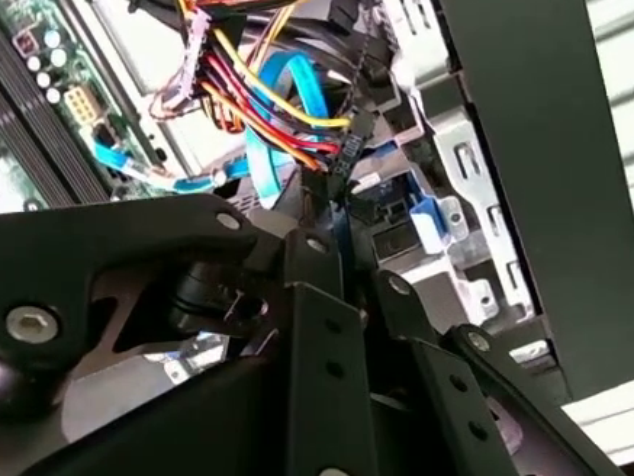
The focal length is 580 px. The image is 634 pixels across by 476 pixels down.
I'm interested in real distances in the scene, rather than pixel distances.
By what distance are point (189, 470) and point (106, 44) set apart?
30.3cm

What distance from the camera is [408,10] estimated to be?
162mm

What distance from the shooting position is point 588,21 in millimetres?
160

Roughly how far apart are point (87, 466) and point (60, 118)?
11.91 inches

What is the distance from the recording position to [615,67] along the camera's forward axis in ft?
1.110

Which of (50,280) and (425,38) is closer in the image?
(50,280)

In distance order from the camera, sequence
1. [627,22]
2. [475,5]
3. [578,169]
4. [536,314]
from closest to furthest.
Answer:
[475,5] → [578,169] → [536,314] → [627,22]

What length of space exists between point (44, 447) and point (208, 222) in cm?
5.2

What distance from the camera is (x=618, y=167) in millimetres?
179

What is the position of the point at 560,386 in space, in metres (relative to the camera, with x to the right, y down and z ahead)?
(0.089, 0.055, 0.212)

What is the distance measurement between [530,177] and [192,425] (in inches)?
5.58

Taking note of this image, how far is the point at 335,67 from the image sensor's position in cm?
26.2

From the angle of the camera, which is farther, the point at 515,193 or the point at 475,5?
the point at 515,193

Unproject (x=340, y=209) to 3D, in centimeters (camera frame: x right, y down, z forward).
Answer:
(0.6, -0.8, 15.6)

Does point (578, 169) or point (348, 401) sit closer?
point (348, 401)

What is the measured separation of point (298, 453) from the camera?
0.215 ft

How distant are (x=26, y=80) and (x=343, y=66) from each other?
0.579ft

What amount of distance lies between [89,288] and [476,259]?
16.3cm

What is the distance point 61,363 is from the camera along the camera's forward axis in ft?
0.216

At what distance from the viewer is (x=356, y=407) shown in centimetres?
7.7

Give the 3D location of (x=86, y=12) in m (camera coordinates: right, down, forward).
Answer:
(-0.126, -0.123, 0.309)

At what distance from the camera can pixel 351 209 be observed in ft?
0.514

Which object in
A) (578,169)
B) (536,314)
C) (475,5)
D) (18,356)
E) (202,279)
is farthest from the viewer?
(536,314)
